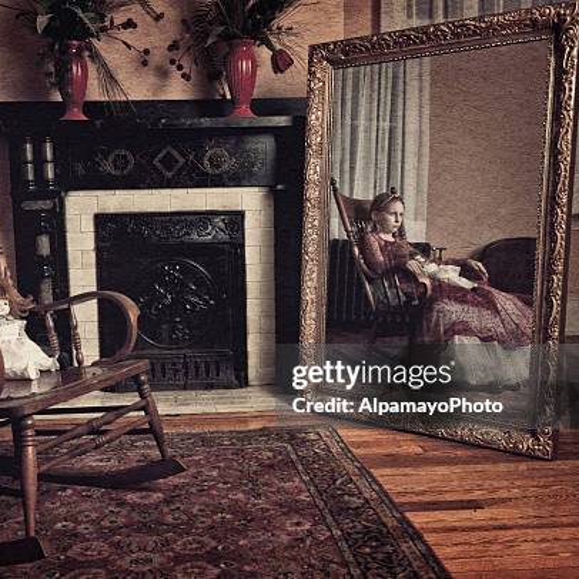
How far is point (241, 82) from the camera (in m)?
3.156
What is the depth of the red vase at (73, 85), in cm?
314.6
